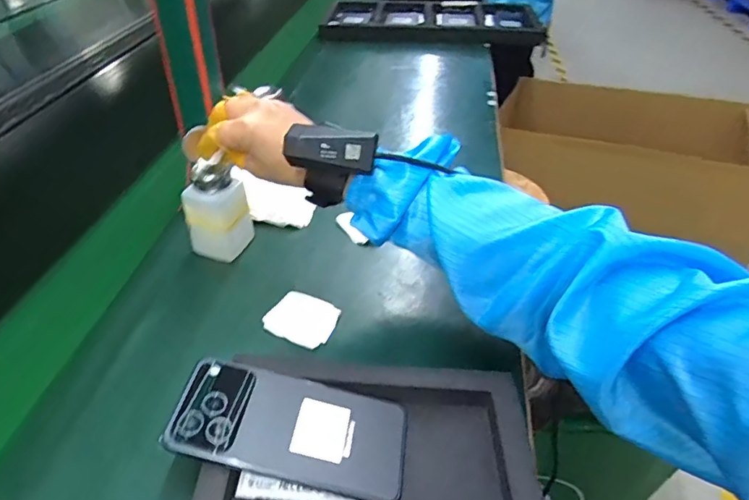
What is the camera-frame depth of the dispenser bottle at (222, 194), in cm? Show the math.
Edge pixels: (197, 126), (230, 262)
True size across the view ≈ 14.4 cm
Size in pixels = sqrt((230 - 197)^2 + (262 - 126)^2) = 140 px
Focal length ≈ 510 px
Depth = focal length * true size / size in pixels = 510 * 14.4 / 140 = 52.5 cm
